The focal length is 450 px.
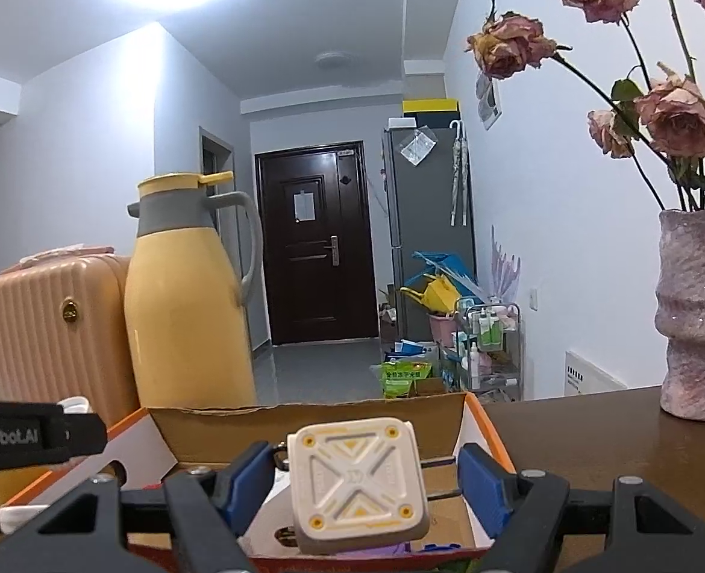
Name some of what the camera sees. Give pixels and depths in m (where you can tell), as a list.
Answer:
- brown table (667,483)
- cream square plug block (357,483): 0.118 m

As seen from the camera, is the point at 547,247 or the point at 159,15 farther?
the point at 159,15

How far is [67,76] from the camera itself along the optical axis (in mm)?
2615

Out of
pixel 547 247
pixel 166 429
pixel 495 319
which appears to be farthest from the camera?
pixel 495 319

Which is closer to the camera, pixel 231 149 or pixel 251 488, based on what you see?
pixel 251 488

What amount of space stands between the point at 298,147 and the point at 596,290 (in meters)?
4.044

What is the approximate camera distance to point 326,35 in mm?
3258

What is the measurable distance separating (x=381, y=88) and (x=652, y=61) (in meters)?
3.983

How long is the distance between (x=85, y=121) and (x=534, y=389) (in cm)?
323.5

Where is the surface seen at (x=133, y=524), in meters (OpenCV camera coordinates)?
(-0.049, 0.050, 0.079)

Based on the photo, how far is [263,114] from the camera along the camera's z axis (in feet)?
15.382

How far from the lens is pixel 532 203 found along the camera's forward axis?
5.628 ft

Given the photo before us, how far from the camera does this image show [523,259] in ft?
6.165

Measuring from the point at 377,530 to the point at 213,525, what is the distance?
5.6 centimetres

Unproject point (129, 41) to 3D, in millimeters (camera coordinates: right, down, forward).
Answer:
(-1574, -1793, 2566)

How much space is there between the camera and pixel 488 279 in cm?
256.4

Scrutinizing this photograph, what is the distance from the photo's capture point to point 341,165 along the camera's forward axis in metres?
4.692

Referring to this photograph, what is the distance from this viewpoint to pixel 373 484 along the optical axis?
0.119m
